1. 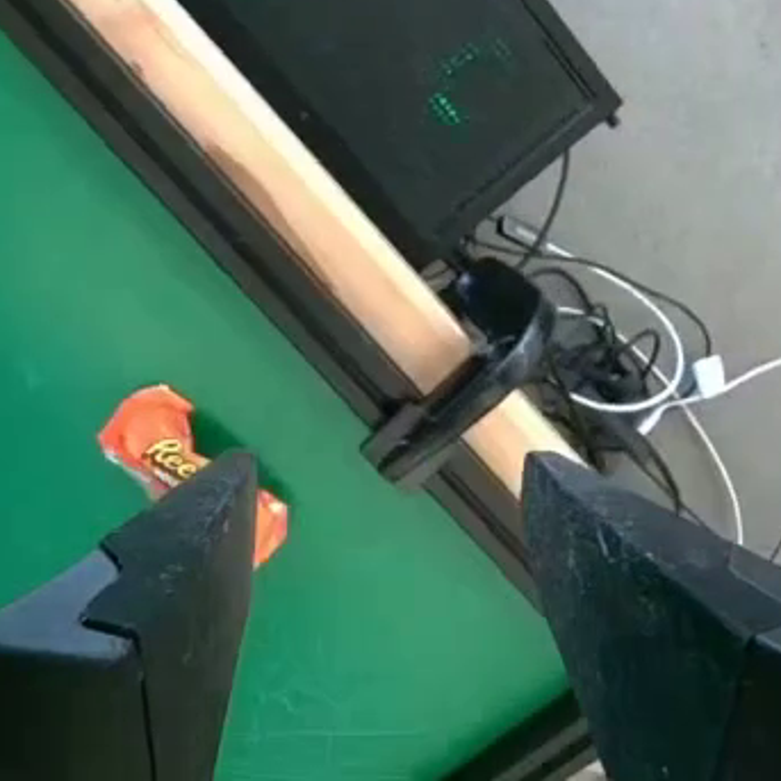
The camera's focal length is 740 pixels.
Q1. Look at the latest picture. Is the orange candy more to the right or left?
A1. left

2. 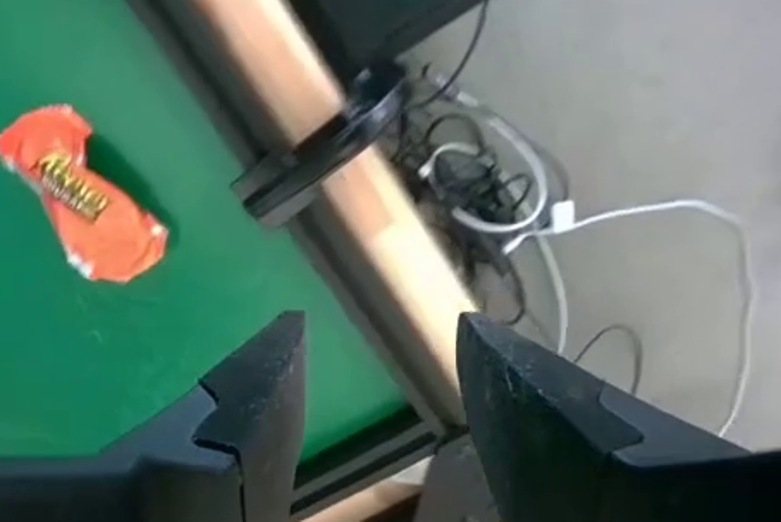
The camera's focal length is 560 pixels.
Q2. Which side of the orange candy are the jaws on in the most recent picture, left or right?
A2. right

